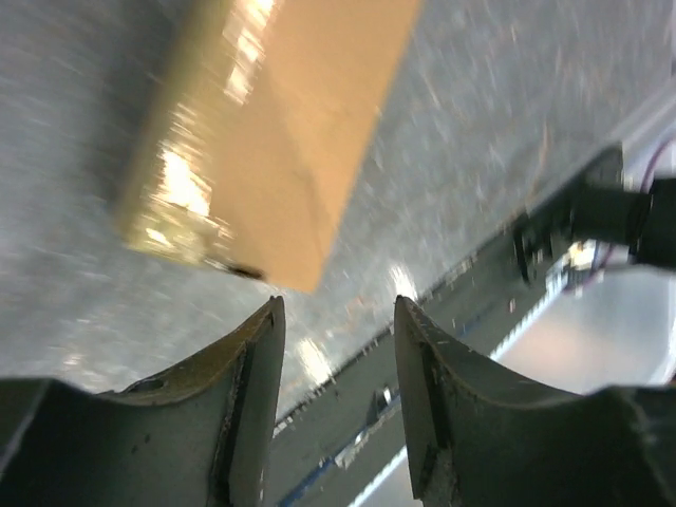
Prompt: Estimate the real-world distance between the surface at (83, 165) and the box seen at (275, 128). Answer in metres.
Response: 0.090 meters

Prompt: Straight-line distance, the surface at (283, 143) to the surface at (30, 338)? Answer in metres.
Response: 0.148 meters

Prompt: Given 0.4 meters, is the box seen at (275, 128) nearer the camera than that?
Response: yes

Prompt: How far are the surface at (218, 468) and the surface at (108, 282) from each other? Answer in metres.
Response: 0.164 meters

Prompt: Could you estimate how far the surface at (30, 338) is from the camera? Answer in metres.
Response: 0.190 meters

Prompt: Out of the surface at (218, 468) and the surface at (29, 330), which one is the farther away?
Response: the surface at (29, 330)

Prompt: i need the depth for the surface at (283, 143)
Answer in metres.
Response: 0.187 meters

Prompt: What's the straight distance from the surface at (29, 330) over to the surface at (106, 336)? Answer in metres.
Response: 0.032 meters

